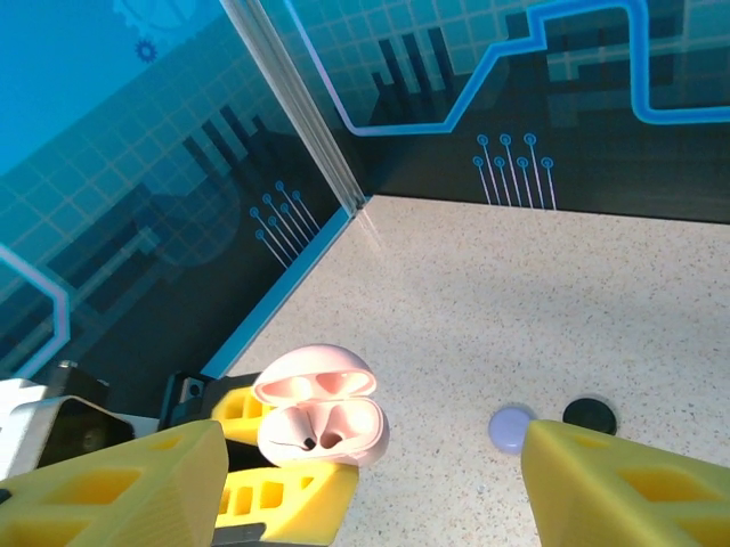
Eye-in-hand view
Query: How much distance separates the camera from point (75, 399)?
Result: Maybe 15.9 centimetres.
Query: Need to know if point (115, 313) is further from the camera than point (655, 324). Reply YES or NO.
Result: YES
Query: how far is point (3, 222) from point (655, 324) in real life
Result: 79.5 centimetres
